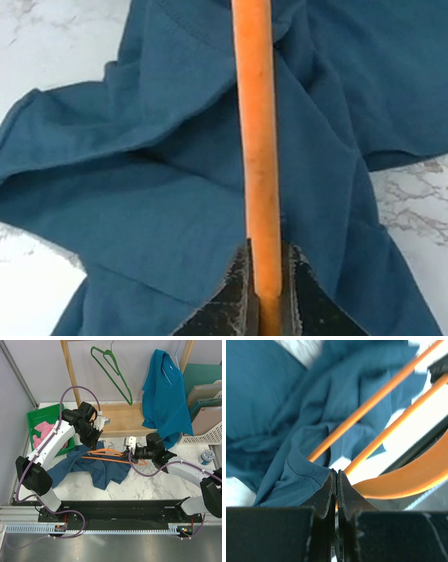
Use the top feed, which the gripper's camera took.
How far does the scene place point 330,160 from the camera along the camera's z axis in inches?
10.34

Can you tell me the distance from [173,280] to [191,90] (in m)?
0.087

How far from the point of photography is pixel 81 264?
0.952 ft

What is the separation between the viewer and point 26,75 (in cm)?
33.8

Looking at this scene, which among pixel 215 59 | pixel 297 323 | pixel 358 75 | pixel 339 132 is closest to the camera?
pixel 297 323

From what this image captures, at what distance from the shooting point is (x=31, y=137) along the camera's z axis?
0.923ft

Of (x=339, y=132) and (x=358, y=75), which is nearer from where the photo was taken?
(x=339, y=132)

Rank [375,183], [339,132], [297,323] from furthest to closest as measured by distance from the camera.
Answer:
1. [375,183]
2. [339,132]
3. [297,323]

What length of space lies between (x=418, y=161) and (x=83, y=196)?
7.39 inches

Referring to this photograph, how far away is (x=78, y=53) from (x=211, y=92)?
126 millimetres

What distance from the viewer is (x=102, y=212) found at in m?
0.280

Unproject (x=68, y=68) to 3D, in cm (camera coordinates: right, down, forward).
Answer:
(-9.1, -5.9, 34.0)

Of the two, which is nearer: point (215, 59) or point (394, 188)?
point (215, 59)

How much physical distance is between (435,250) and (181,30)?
0.177 metres

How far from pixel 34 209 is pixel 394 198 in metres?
0.193

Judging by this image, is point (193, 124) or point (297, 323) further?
point (193, 124)

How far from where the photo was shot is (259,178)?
0.102 meters

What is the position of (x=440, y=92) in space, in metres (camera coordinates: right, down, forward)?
(0.134, -0.047, 0.332)

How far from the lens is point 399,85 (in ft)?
1.090

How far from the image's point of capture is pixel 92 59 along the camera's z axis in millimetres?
342

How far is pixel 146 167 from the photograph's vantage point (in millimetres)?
283

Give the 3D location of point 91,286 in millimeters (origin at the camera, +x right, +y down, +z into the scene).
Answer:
(-61, 55, 261)
